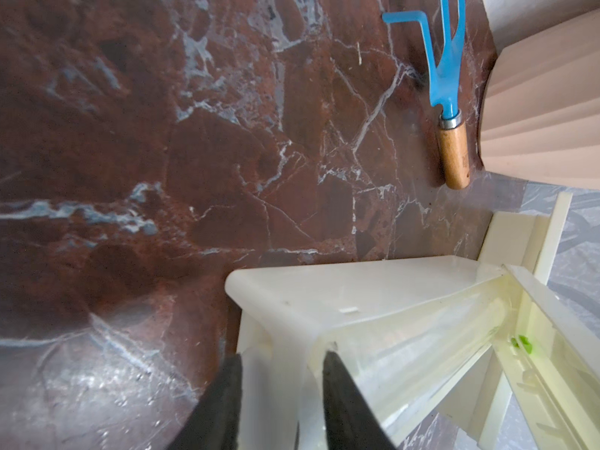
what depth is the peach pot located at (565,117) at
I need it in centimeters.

27.6 centimeters

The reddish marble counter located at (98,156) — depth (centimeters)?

8.4 centimeters

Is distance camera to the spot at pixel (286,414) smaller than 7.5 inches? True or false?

True

